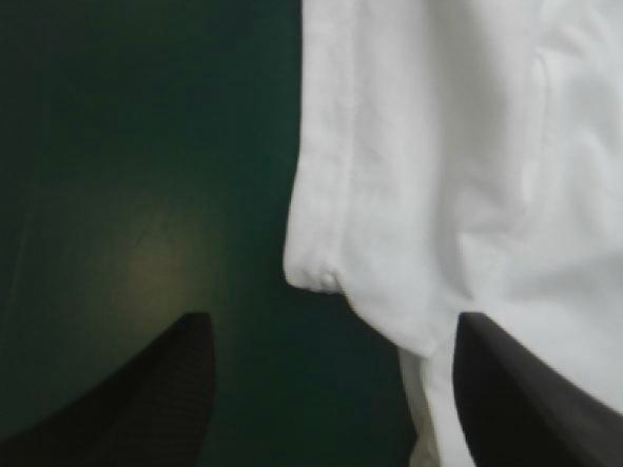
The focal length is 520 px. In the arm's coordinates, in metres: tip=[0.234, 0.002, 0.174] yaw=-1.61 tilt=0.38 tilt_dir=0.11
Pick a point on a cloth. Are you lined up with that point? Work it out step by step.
Cloth: at (486, 163)
Spot straight below the gripper: (350, 293)
Error right in the picture ≈ 0.056 m
Error up in the picture ≈ 0.050 m
Picture right, in the arm's axes = (cos(yaw), sin(yaw)) = (cos(-1.61), sin(-1.61)) = (-0.039, -0.999)
Picture up, in the arm's axes = (-sin(yaw), cos(yaw)) = (0.999, -0.039)
Move = error right * picture right + error up * picture up = 0.056 * (-0.039, -0.999) + 0.050 * (0.999, -0.039) = (0.048, -0.058) m
New position = tip + move = (0.234, 0.002) + (0.048, -0.058) = (0.282, -0.056) m
Distance to move = sqrt(0.048^2 + (-0.058)^2) = 0.075 m
Lined up (within 0.02 m)? 0.075 >= 0.02, so no
